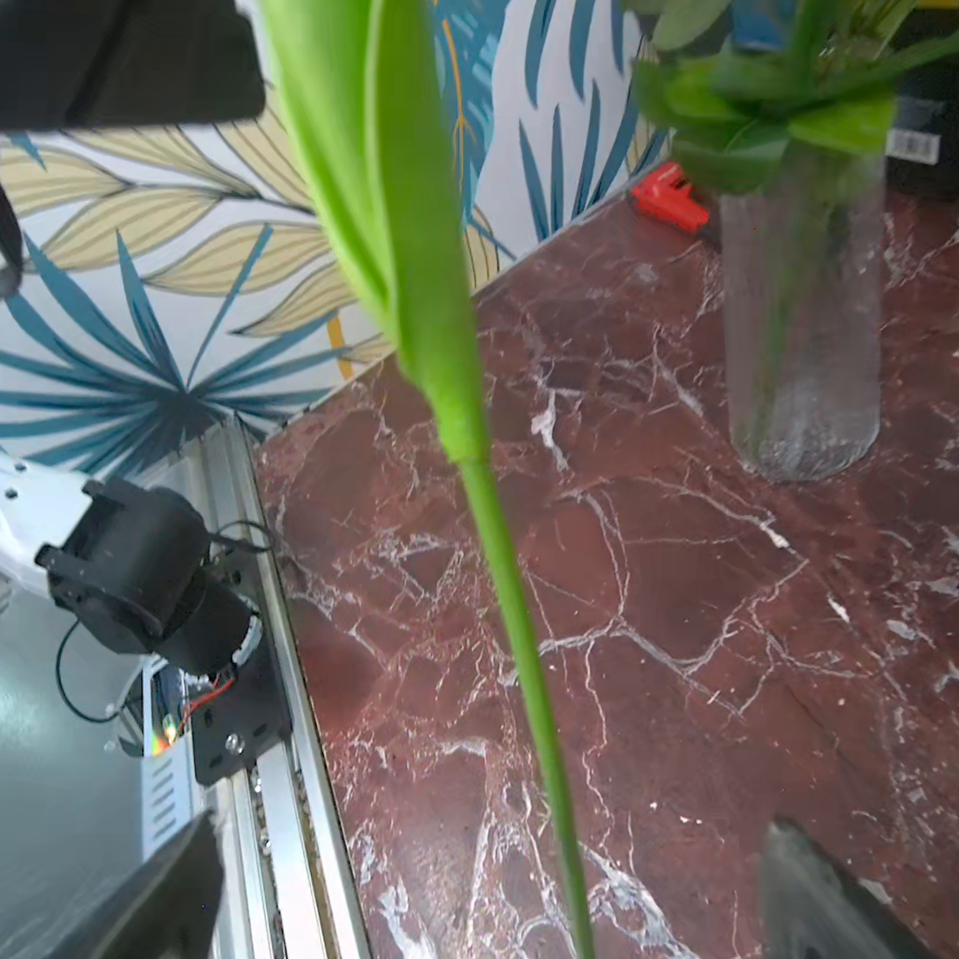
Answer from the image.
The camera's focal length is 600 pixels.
Q1. Which way should the camera pan to bring the vase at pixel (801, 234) to the middle of the frame: right or left?
A1. Right.

Q2. To approach the vase from its side facing toward the gripper, should you come in from the left or right, in the camera's view?
A2. Left.

